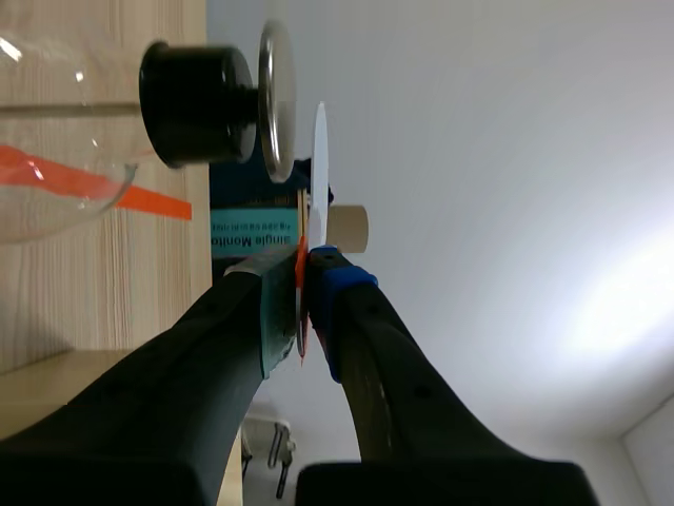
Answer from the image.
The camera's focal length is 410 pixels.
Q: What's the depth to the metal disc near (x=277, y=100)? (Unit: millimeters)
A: About 119 millimeters.
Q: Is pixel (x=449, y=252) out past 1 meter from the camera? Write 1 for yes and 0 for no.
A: 1
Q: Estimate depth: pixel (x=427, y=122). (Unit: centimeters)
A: About 100.0 centimeters.
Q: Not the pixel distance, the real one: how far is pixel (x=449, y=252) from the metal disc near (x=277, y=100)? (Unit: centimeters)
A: About 121.0 centimeters.
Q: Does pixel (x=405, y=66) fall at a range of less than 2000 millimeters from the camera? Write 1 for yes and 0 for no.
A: 1
